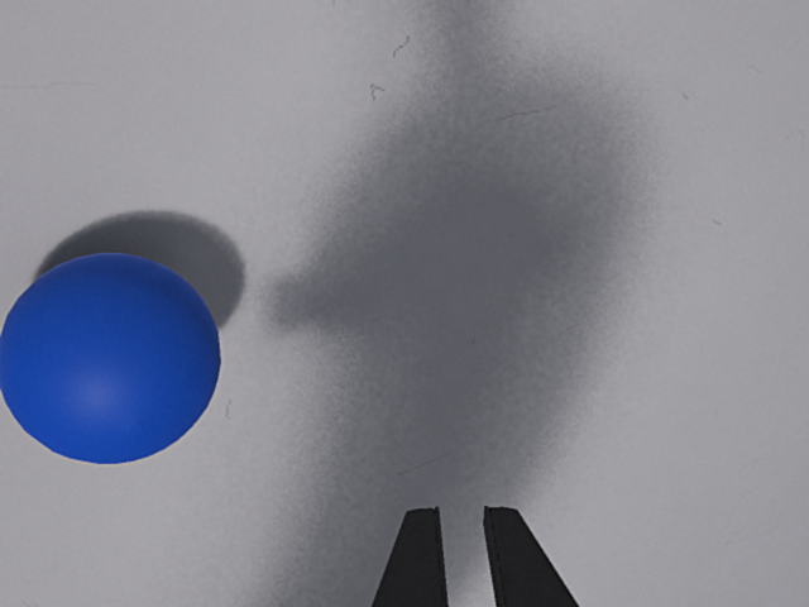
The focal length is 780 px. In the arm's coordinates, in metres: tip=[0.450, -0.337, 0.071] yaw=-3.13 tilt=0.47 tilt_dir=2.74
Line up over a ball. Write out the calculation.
Ball: at (109, 358)
Where the gripper would land: (319, 296)
Offset right in the picture ≈ -0.051 m
Offset up in the picture ≈ 0.032 m (measured in the arm's xy plane; from this camera angle, the point appears below the landing spot)
Picture right, in the arm's axes = (cos(yaw), sin(yaw)) = (cos(-3.13), sin(-3.13)) = (-1.000, -0.012)
Picture up, in the arm's axes = (-sin(yaw), cos(yaw)) = (0.012, -1.000)
Move = offset right × picture right + offset up × picture up = -0.051 × (-1.000, -0.012) + 0.032 × (0.012, -1.000) = (0.051, -0.031) m
Goal = tip + move = (0.450, -0.337) + (0.051, -0.031) = (0.501, -0.368) m
Distance to move = √(0.051² + (-0.031)²) = 0.060 m
Lined up already (within 0.02 m)? 0.060 ≥ 0.02, so no
